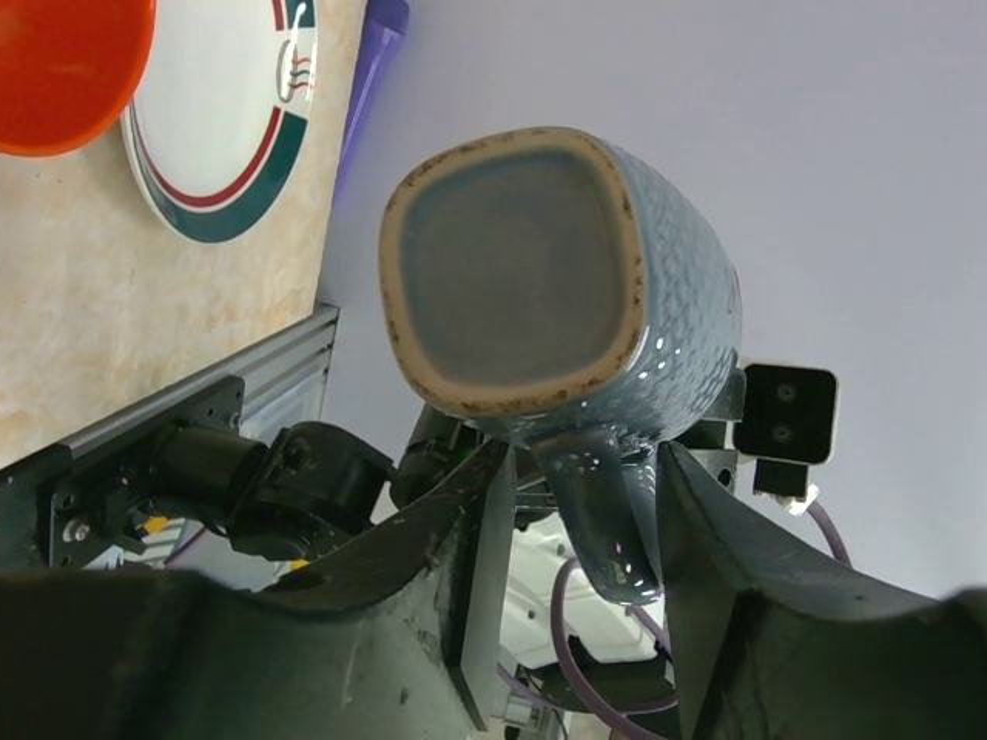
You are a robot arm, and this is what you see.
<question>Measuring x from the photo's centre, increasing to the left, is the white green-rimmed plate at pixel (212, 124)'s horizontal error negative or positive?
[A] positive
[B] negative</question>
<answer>[A] positive</answer>
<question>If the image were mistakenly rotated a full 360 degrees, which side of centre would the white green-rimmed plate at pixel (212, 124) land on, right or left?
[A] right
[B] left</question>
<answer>[B] left</answer>
